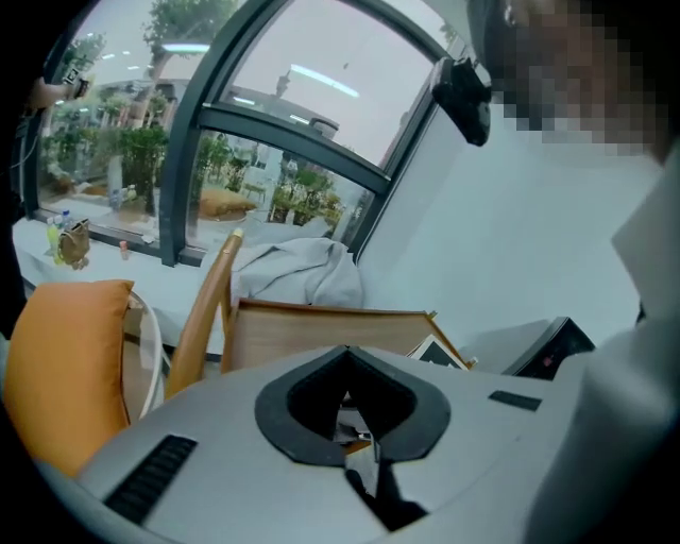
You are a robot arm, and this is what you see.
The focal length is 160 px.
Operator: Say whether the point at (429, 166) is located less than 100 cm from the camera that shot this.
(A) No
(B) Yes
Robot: B
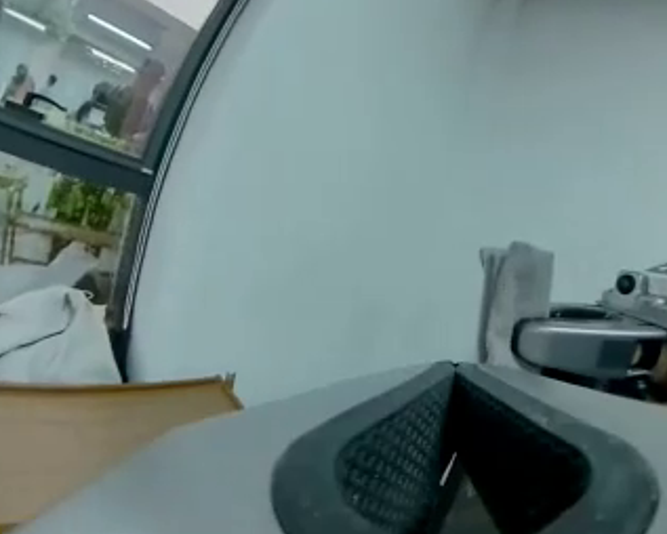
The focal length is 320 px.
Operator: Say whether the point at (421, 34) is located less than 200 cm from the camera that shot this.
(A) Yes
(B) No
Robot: A
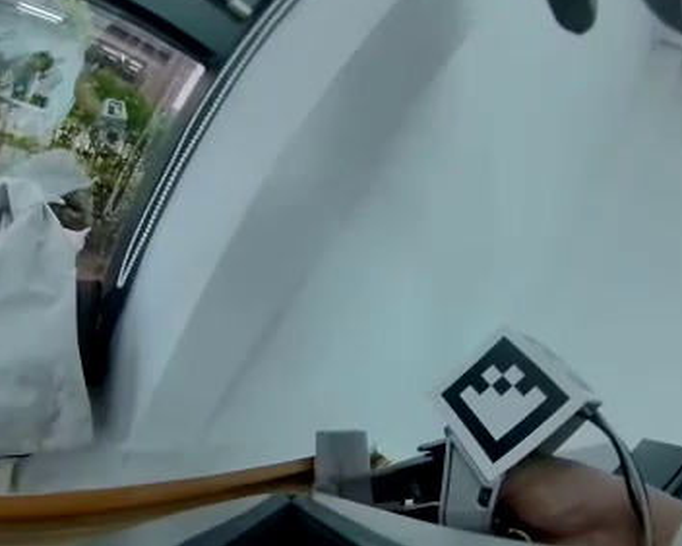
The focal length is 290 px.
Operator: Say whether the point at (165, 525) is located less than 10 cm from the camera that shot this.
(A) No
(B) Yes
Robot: B
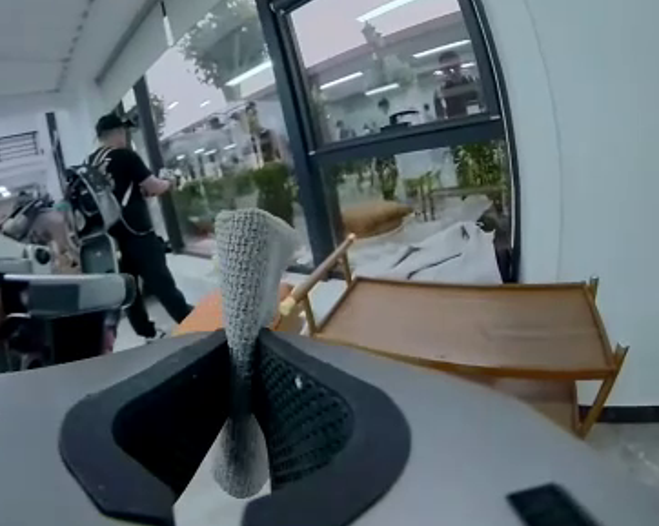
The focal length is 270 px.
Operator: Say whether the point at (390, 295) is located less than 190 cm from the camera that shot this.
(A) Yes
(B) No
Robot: A
